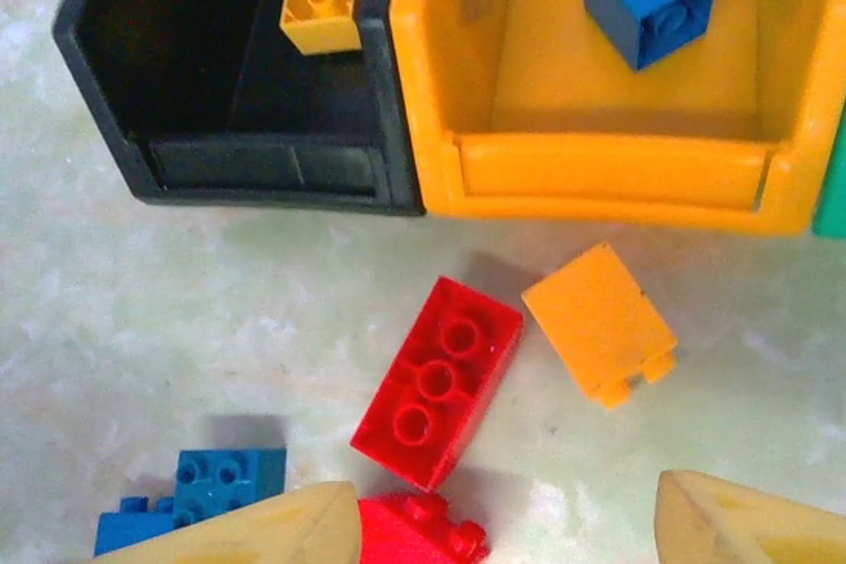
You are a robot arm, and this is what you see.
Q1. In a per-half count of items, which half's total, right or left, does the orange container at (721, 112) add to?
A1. Right.

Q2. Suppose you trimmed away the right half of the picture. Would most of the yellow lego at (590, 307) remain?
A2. No.

